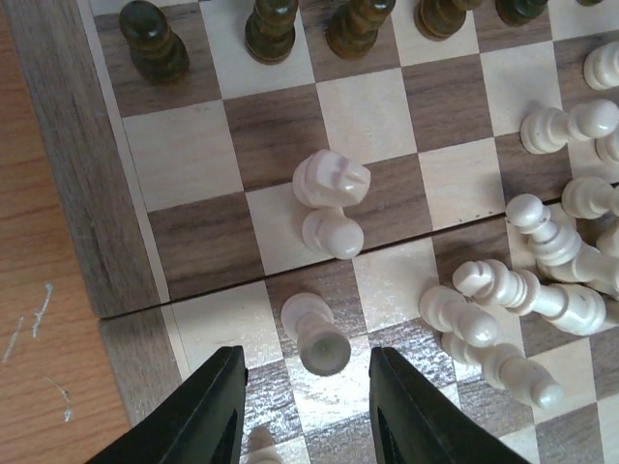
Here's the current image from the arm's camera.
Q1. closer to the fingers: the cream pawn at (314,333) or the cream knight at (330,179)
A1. The cream pawn

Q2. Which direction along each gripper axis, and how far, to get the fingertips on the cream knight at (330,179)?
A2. 0.5 cm to the right, 4.5 cm up, 1.5 cm forward

